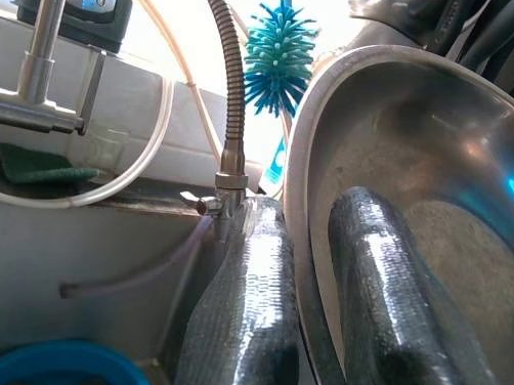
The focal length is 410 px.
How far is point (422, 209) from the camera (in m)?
0.184
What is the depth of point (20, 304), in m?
0.401
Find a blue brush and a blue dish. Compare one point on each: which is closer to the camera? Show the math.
Blue brush: at (280, 44), depth ≈ 31.3 cm
Blue dish: at (56, 366), depth ≈ 42.5 cm
Depths: 31.3 < 42.5
Closer to the camera: blue brush
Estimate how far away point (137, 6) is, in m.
0.412
